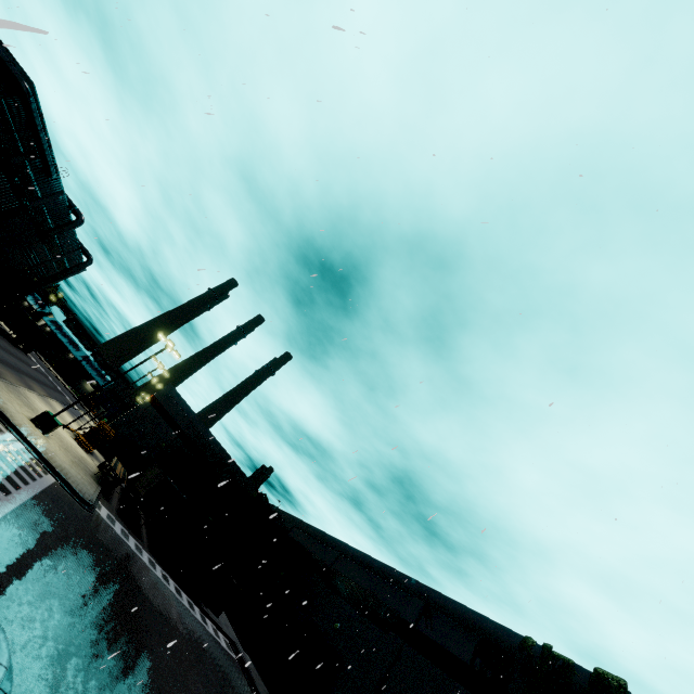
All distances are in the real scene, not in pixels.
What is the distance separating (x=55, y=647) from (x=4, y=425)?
600 inches

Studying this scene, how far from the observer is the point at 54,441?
979 inches

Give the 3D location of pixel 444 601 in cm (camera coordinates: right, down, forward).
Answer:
(610, 1598, 2181)

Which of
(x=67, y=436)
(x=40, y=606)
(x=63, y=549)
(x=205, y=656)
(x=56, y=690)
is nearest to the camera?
(x=56, y=690)

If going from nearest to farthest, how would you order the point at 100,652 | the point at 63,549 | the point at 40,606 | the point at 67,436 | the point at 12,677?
the point at 12,677, the point at 40,606, the point at 100,652, the point at 63,549, the point at 67,436

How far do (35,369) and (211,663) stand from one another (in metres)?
55.1

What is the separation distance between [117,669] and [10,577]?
4.23 metres

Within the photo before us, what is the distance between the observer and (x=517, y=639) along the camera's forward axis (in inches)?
698

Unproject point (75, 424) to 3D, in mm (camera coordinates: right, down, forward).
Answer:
(-33049, 9433, 42219)

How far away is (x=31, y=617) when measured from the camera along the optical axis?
8.73 metres

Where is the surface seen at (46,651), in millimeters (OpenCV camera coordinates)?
(-7154, 7232, 8250)

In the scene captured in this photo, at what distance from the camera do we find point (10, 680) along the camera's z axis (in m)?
6.64

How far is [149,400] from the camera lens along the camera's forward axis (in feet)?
149

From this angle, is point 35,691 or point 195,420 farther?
point 195,420

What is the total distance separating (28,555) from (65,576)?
1737 millimetres

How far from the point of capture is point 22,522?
12109mm

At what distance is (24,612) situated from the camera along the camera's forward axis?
8.63 m

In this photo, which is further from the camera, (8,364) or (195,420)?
(195,420)

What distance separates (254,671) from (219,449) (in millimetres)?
27705

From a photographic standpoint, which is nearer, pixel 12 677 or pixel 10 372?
pixel 12 677

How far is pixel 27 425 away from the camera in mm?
21531

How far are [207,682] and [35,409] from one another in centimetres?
2409

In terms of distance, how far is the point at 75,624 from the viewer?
10.2 metres
